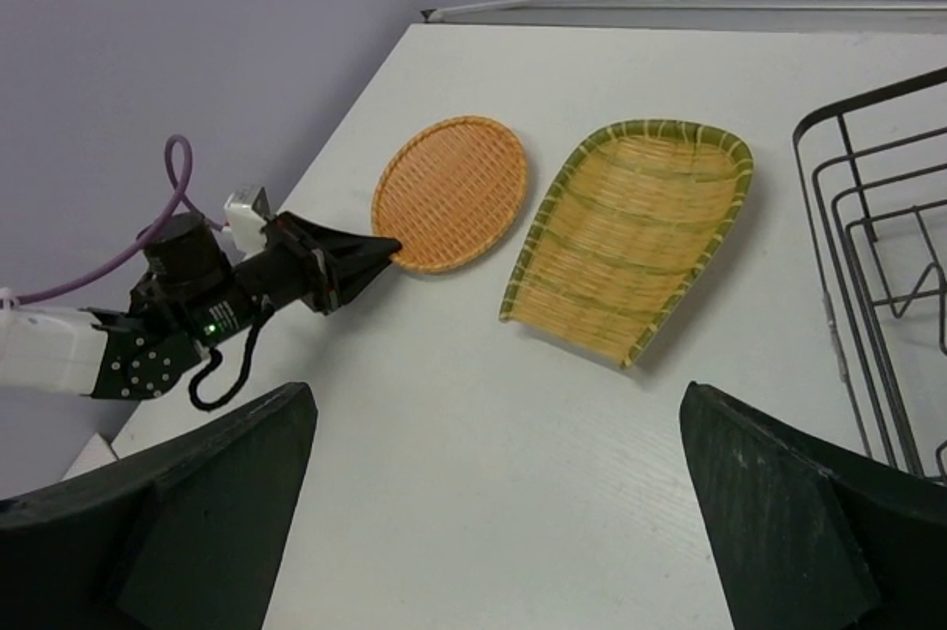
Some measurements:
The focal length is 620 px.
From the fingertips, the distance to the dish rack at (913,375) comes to thirteen inches.
